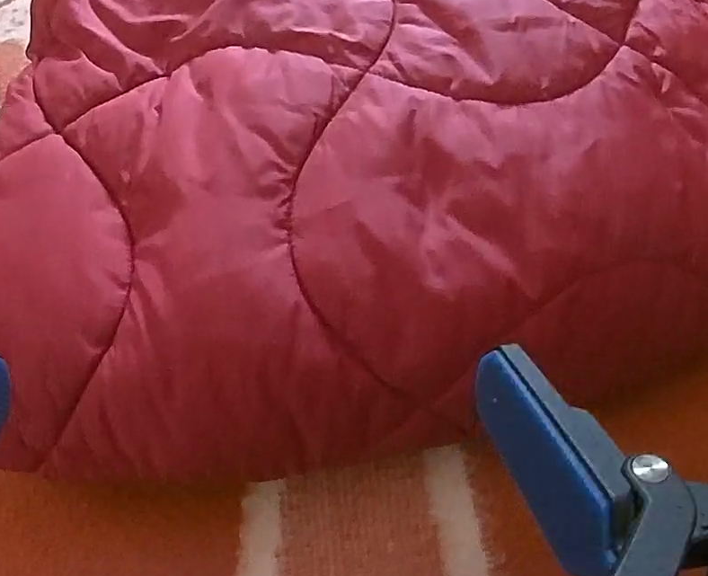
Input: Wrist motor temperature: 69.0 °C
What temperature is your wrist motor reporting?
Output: 69.0 °C
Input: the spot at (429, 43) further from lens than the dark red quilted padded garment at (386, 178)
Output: yes
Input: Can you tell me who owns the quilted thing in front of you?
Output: I can't tell who owns it from the picture.
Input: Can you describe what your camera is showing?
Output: A puffy dark red quilted item lies on an orange surface with pale stripes, with blue-padded gripper fingers at the edges of the view.
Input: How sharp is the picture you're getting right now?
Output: It's a bit soft and grainy, but the main shapes are still clear.
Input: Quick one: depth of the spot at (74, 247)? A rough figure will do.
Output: 7 inches
